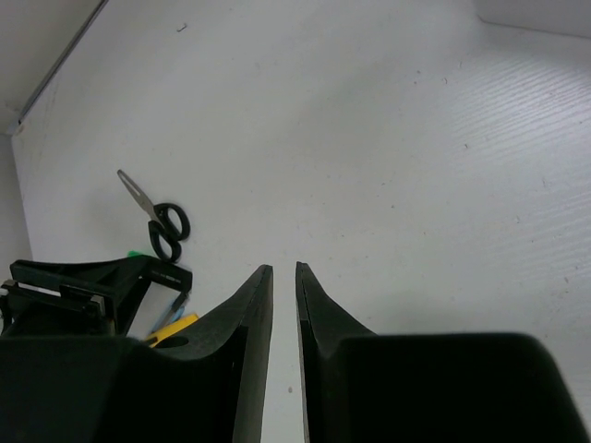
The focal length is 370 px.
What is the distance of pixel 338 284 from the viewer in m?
0.281

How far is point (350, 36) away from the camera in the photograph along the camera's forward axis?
0.264 meters

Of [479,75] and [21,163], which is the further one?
[21,163]

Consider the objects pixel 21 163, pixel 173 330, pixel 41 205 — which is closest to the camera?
pixel 173 330

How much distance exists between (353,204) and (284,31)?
0.508 ft

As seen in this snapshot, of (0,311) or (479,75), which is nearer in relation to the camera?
(479,75)

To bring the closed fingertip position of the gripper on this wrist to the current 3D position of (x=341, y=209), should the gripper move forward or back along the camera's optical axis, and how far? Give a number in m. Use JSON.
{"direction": "forward", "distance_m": 0.128}

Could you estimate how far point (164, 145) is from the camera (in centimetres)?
39.9

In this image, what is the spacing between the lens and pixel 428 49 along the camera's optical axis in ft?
0.766

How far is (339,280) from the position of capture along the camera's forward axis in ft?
0.921

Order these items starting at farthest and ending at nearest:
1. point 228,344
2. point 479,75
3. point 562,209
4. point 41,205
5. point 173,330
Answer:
point 41,205 → point 173,330 → point 479,75 → point 562,209 → point 228,344

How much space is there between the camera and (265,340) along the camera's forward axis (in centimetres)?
11.7

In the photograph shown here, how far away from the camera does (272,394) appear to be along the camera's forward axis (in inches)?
12.86

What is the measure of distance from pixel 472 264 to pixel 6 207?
80.6 centimetres

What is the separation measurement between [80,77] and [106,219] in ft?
0.683

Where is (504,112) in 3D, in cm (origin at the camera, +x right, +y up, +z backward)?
(12.1, 6.5, -21.0)

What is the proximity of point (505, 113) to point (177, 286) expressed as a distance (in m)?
0.327

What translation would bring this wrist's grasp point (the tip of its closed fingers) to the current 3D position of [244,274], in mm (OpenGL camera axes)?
(-44, -28, -191)

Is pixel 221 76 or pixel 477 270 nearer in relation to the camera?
pixel 477 270

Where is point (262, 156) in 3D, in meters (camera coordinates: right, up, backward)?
(-0.030, 0.059, -0.319)

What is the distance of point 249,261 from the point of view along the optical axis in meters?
0.335

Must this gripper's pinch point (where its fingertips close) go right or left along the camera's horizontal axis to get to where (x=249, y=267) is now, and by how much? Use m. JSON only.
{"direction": "left", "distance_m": 0.038}

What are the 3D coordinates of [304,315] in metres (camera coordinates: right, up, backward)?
(0.002, -0.023, -0.091)

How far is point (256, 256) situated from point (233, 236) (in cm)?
3.3

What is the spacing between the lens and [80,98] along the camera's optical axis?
1.673ft

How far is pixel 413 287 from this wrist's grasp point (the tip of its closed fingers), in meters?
0.132

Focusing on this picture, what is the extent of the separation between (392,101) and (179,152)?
23.4 centimetres
